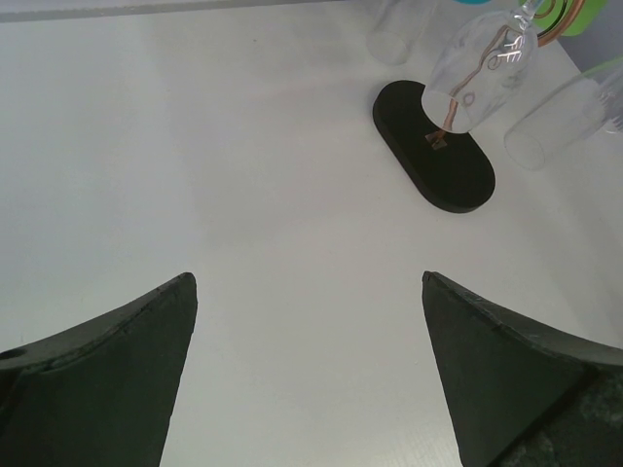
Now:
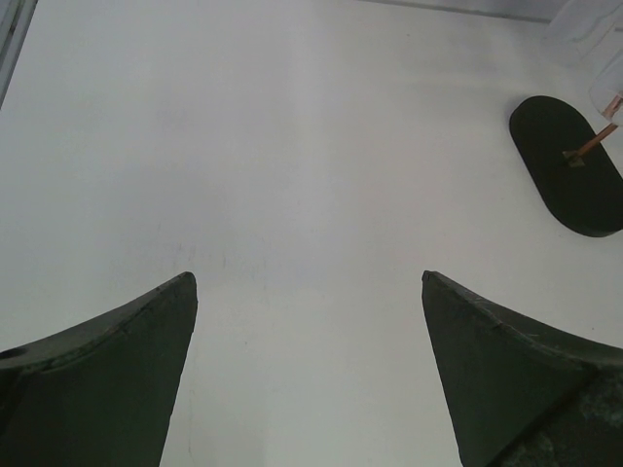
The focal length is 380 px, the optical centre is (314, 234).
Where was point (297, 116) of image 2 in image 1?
[151, 163]
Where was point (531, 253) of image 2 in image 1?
[414, 245]
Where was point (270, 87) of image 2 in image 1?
[112, 135]
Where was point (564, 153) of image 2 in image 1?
[426, 136]
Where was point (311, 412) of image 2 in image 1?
out of view
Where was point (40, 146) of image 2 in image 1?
out of view
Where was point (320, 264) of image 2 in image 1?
[210, 321]
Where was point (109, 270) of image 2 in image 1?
out of view
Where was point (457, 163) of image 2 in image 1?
[328, 172]
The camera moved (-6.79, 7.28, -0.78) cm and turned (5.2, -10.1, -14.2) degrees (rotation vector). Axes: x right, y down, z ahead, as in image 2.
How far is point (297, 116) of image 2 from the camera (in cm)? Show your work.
Same point in image 1: (151, 163)
Lens distortion: small
Without the rotation = (151, 163) rotated by (-5.2, 10.1, 14.2) degrees = (243, 174)
Shift in y = 174 - 116 = 58 px
Pixels from centre = 174 - 234 = -60 px
Depth = (focal length * move down - pixels from centre * move ahead) / shift = (380 * 7.28 - (-60) * (-0.78)) / 58 = (2766.4 - 46.8) / 58 = 2719.6 / 58 = 46.9 cm
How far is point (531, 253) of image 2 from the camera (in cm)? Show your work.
Same point in image 1: (414, 245)
Lens distortion: small
Without the rotation = (414, 245) rotated by (-5.2, 10.1, 14.2) degrees = (480, 316)
Shift in y = 316 - 253 = 63 px
Pixels from centre = 316 - 234 = 82 px
Depth = (focal length * move down - pixels from centre * move ahead) / shift = (380 * 7.28 - 82 * (-0.78)) / 63 = (2766.4 - (-63.96)) / 63 = 2830.36 / 63 = 44.9 cm
